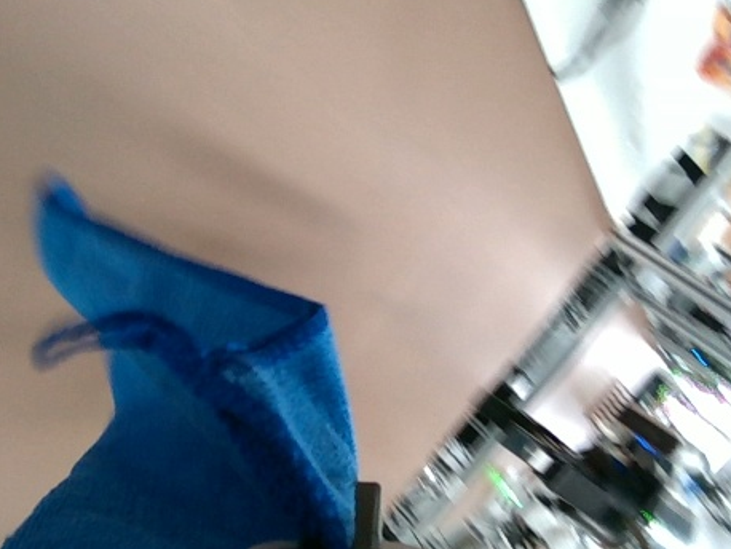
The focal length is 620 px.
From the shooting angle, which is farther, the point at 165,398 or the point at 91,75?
the point at 91,75

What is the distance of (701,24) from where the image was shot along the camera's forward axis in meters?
0.953

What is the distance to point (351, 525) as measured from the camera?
13.4cm

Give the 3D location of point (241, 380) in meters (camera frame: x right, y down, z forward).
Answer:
(-0.032, 0.028, 0.161)

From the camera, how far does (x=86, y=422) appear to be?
24.17 inches

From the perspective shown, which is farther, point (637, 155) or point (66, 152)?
point (637, 155)

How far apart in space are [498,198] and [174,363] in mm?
845

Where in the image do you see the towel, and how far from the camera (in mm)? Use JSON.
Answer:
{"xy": [189, 446], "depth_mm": 177}

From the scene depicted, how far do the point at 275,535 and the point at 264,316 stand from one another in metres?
0.064

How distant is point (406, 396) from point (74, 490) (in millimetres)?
1037

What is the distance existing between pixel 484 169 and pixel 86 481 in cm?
77.5

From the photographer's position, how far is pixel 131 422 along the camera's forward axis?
18.9 centimetres

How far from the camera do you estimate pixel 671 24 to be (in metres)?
0.898

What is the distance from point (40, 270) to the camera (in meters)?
0.486

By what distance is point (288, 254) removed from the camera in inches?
26.81

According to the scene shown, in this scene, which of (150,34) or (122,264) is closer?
(122,264)

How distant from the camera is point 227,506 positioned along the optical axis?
6.40 inches

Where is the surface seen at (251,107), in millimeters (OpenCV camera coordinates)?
(-97, -141, 536)
